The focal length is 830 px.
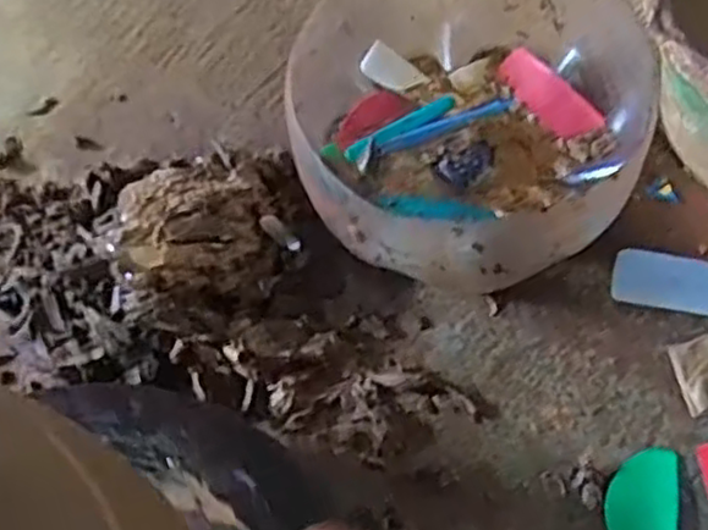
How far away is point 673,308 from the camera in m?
0.593

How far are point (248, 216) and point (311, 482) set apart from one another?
0.194m

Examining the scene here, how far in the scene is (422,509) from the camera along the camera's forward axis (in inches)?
21.36

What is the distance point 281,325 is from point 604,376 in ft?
0.758

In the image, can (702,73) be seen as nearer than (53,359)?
Yes

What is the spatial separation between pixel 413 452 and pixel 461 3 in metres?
0.351

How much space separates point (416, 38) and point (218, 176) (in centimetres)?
20.1

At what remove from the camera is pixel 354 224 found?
0.526m

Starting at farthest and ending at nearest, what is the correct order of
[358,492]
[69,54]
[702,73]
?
1. [69,54]
2. [358,492]
3. [702,73]

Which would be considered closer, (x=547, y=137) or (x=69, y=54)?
(x=547, y=137)

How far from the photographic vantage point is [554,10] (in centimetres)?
63.5

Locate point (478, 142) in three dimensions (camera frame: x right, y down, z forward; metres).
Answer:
(0.096, -0.095, 0.639)

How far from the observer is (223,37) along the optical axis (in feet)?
2.408

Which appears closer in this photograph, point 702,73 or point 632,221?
point 702,73

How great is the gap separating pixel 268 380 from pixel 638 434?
258 mm

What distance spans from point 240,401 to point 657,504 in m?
0.290

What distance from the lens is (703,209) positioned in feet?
2.063

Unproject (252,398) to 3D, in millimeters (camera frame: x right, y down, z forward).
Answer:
(-71, 94, 585)

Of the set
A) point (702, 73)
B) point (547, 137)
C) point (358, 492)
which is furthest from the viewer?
point (547, 137)

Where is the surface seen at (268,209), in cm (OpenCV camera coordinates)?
(-6.3, -4.1, 61.9)

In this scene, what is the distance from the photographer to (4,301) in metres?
0.626

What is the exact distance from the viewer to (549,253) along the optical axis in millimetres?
524

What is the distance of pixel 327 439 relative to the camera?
1.894 ft
